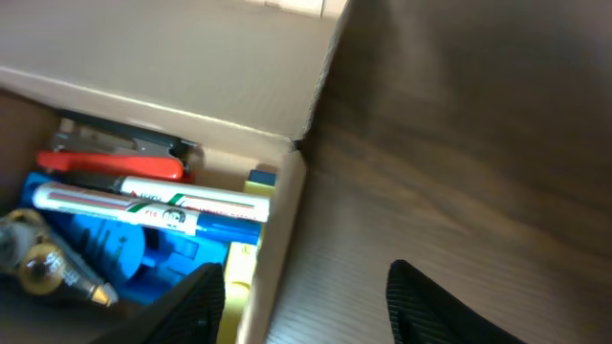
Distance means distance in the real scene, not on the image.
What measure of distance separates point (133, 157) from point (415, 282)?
7.62 inches

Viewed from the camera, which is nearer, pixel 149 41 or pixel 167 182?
pixel 149 41

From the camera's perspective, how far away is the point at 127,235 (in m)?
0.191

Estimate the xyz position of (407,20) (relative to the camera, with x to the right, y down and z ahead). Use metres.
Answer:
(0.076, -0.109, 0.223)

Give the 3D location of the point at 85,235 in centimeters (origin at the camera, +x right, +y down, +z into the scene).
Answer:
(-13.6, 4.1, 19.2)

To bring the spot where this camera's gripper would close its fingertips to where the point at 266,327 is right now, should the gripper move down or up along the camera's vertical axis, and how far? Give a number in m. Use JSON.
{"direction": "down", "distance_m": 0.071}

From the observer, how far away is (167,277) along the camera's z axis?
19.8 cm

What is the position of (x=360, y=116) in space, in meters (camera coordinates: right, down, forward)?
(0.041, -0.039, 0.219)

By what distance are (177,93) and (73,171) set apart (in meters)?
0.125

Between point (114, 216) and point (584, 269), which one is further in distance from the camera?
point (584, 269)

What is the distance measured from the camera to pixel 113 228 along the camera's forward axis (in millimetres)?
192

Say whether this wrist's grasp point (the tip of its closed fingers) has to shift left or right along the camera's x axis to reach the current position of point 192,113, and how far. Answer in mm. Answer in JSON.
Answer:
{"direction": "left", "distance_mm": 45}

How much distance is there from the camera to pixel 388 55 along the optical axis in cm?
22.2

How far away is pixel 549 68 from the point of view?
21.5 centimetres

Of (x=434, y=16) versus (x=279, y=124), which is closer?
(x=279, y=124)

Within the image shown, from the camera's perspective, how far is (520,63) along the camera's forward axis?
21.7 cm

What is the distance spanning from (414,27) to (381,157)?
9.8 cm

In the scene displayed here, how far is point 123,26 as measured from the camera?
167 mm

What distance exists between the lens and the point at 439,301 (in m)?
0.069

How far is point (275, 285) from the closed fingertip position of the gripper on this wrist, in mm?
119

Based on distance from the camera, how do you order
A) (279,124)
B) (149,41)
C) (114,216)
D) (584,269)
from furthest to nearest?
1. (584,269)
2. (114,216)
3. (149,41)
4. (279,124)

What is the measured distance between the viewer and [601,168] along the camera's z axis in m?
0.208

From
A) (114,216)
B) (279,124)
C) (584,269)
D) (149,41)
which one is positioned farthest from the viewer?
(584,269)

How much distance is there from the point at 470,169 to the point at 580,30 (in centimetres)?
12.6

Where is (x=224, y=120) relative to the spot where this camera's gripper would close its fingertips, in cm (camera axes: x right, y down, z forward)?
(-3.1, -5.5, 3.0)

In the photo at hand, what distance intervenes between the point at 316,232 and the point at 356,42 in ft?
0.456

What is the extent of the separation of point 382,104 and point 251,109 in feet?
0.393
